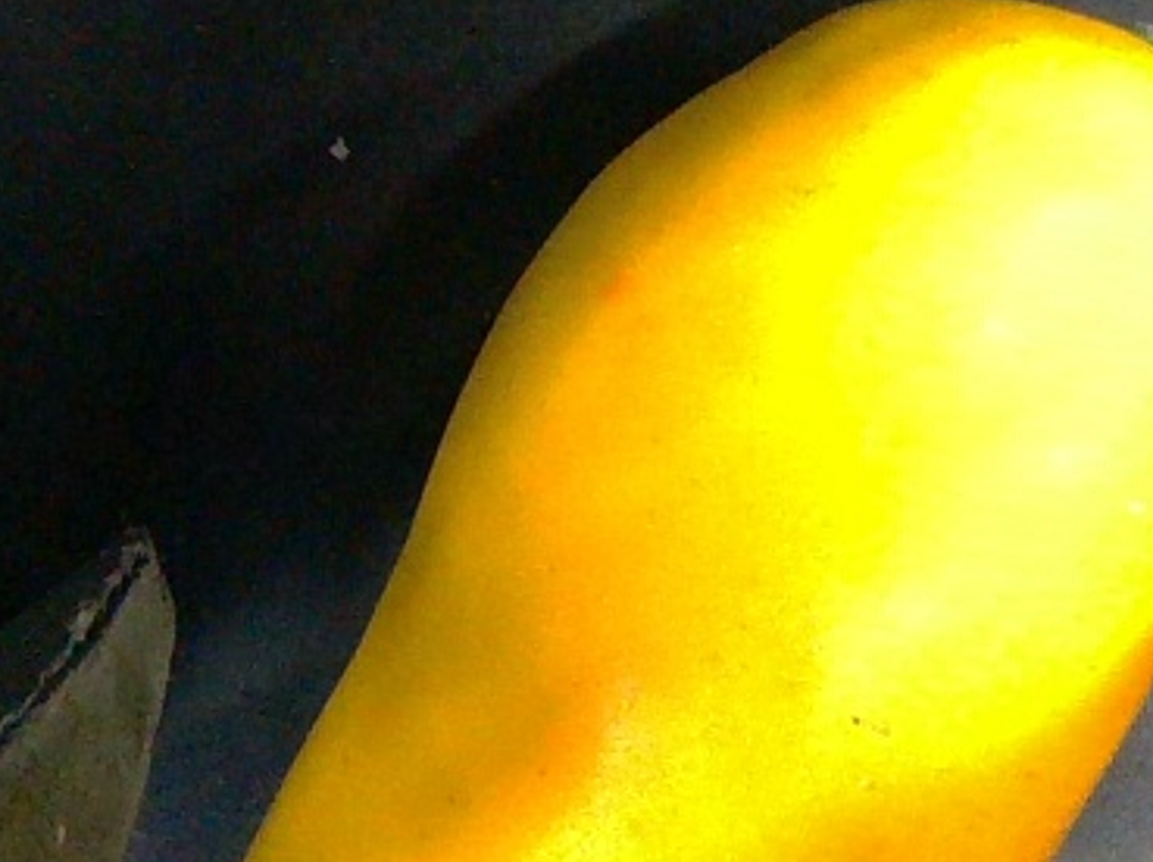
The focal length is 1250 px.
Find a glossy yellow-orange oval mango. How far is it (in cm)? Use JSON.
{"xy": [798, 520], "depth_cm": 8.5}
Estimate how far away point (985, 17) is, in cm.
9.8
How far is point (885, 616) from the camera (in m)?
0.084
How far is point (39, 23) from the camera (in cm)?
14.2
